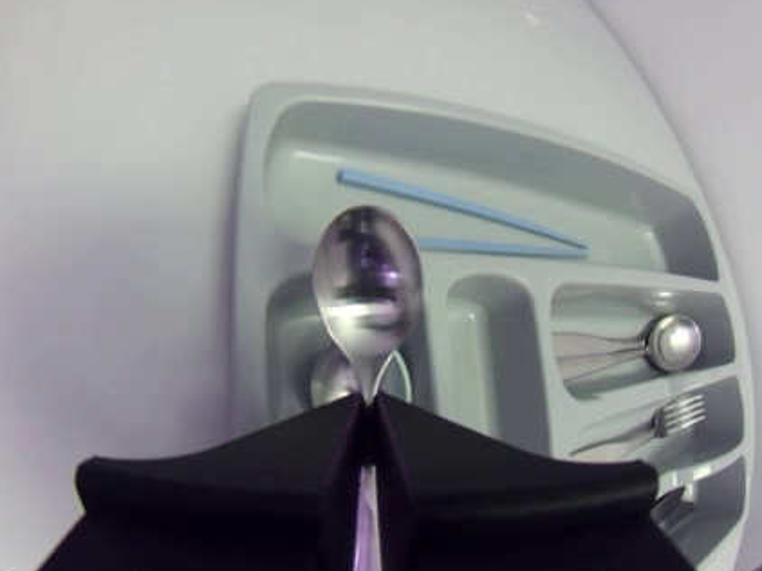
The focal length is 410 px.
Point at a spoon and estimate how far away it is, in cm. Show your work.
Location: (367, 266)
Opposite edges: (325, 323), (419, 276)
Apparent size = √((419 − 325)² + (323 − 276)²) = 105 px
Physical size ≈ 2.9 cm
Distance = focal length × physical size / apparent size = 410 × 2.9 / 105 = 11.3 cm
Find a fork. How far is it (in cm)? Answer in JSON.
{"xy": [681, 412], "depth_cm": 24.1}
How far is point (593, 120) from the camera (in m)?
0.34
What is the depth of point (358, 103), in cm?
17.2
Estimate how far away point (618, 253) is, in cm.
27.6
